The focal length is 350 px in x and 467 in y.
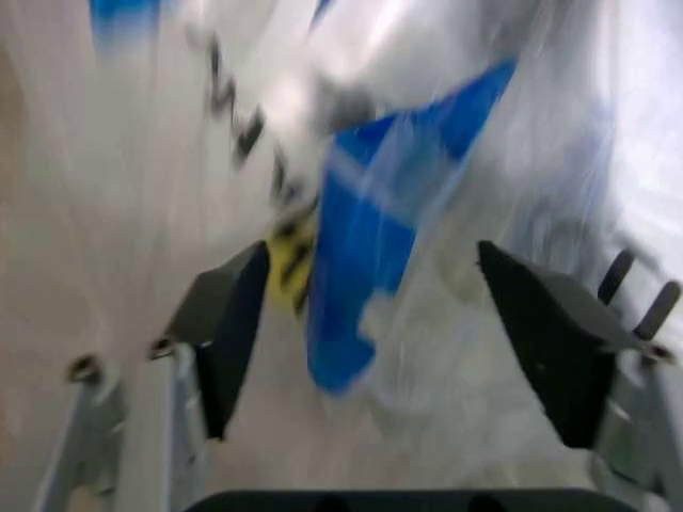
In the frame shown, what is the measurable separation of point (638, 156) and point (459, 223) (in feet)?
0.30

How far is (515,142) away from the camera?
0.20m

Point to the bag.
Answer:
(369, 268)

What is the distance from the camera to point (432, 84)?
20.7cm

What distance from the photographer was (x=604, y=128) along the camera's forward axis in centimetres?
15.2

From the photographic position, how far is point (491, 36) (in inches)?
7.51

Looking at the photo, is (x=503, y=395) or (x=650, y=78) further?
(x=503, y=395)

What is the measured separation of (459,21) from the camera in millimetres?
196

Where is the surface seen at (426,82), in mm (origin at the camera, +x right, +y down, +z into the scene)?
(53, -80, 207)

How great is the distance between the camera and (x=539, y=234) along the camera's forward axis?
169mm

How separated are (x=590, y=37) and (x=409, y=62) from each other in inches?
3.55

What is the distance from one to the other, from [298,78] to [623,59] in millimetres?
185

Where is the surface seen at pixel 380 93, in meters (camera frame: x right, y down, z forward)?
(0.026, -0.078, 0.216)

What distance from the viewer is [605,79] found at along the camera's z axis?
0.15m

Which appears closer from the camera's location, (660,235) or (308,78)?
(660,235)

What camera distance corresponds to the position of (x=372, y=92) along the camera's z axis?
0.712 feet

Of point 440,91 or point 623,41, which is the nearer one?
point 623,41
